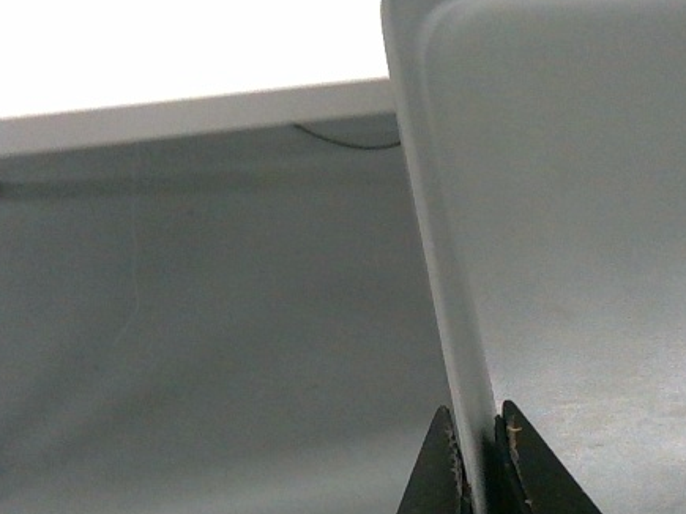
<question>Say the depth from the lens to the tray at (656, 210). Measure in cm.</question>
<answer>12.0 centimetres</answer>
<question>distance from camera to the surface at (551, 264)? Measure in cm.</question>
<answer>11.4 centimetres</answer>
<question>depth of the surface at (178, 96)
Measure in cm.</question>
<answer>27.2 centimetres</answer>
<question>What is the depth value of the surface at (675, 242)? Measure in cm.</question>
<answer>11.6 centimetres</answer>
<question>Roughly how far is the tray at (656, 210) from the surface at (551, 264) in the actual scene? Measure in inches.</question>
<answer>1.0 inches</answer>
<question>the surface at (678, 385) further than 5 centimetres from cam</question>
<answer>Yes</answer>
